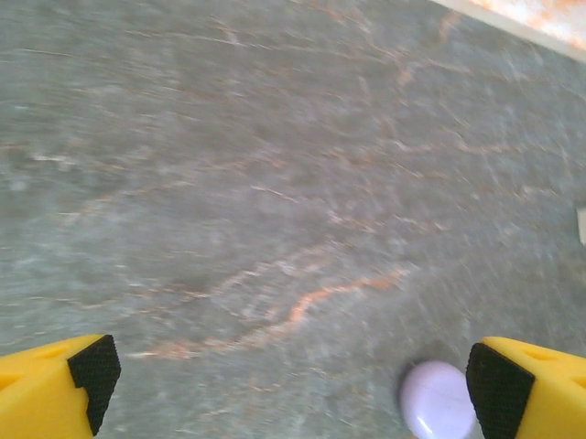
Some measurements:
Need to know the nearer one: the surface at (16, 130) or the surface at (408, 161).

surface at (16, 130)

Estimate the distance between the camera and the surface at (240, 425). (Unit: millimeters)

204

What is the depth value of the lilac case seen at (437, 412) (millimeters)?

216

